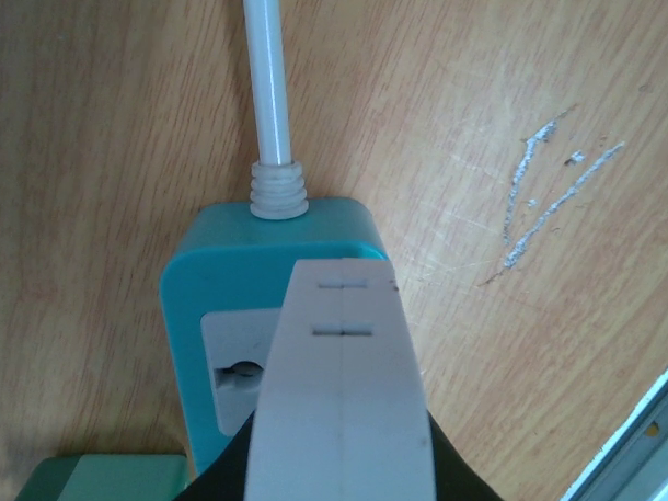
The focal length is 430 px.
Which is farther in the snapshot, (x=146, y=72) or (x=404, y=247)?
(x=404, y=247)

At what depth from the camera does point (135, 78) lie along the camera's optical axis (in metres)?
0.098

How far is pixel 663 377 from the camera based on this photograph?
0.168 meters

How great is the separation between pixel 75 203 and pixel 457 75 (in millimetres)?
100

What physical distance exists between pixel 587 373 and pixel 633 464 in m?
0.078

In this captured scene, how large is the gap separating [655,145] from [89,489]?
185mm

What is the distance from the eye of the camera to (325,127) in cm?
10.5

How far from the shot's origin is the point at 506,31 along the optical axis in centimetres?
10.0

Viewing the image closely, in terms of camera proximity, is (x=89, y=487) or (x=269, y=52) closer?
(x=269, y=52)

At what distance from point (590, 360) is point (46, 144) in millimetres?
170

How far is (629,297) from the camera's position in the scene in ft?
0.433

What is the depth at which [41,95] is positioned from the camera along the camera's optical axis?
0.098m

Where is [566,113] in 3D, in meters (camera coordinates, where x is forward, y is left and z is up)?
(0.109, -0.060, 0.035)

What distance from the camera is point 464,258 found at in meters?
0.122

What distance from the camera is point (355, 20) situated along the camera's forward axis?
0.318 ft

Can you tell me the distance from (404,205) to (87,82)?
82 mm

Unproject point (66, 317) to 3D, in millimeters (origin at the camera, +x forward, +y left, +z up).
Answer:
(119, 75, -19)

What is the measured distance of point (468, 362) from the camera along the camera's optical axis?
136 millimetres

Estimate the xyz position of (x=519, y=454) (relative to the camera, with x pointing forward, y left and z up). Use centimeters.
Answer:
(15.4, -6.7, -7.4)

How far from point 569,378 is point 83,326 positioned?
0.153m

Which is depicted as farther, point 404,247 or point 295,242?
point 404,247
